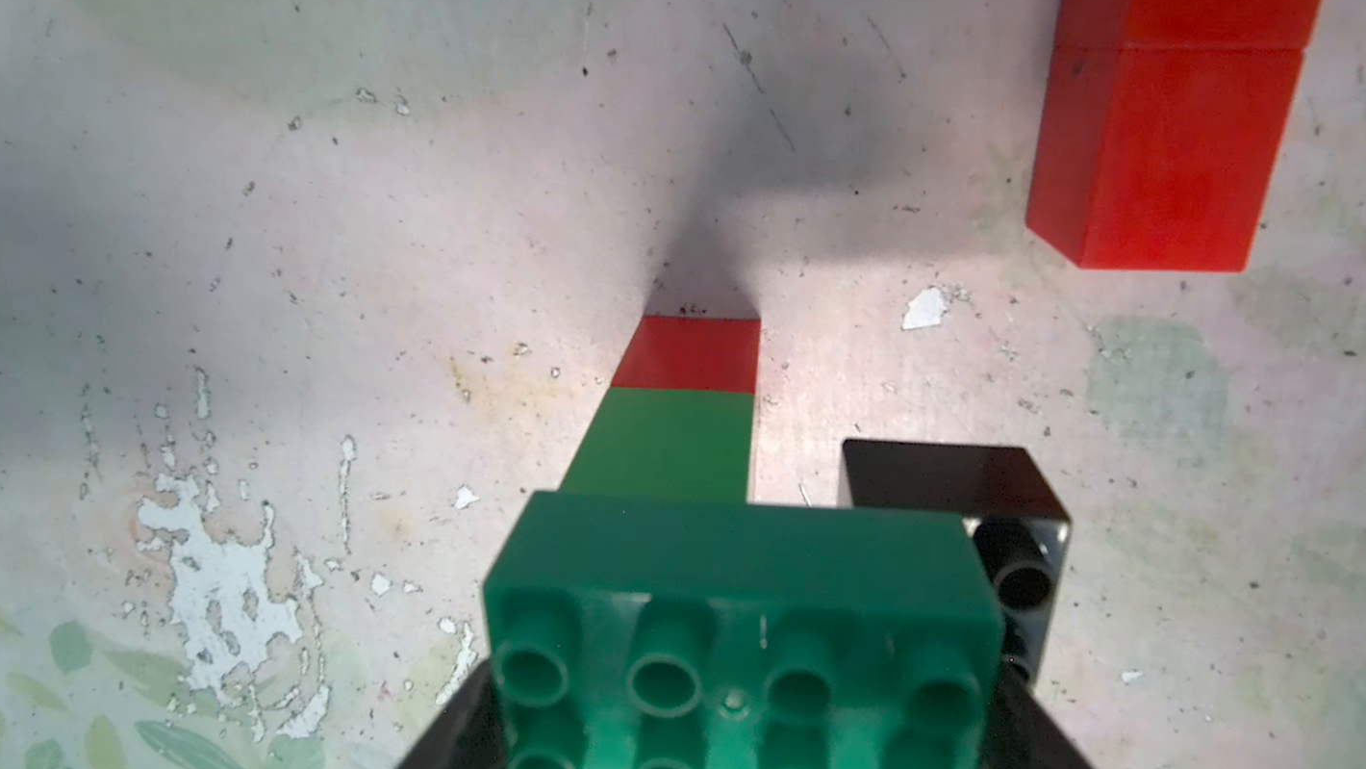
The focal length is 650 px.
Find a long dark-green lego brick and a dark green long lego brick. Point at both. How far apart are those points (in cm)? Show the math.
Long dark-green lego brick: at (876, 609), depth ≈ 7.2 cm
Dark green long lego brick: at (760, 650), depth ≈ 7.3 cm
Gap in the image plane ≈ 1.4 cm
Depth gap = 7.3 - 7.2 = 0.1 cm
Straight-line distance = √(gap in the image plane² + depth gap²) = √(1.4² + 0.1²) = 1.4 cm
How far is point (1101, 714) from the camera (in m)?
0.211
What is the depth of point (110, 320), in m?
0.197
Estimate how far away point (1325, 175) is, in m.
0.152
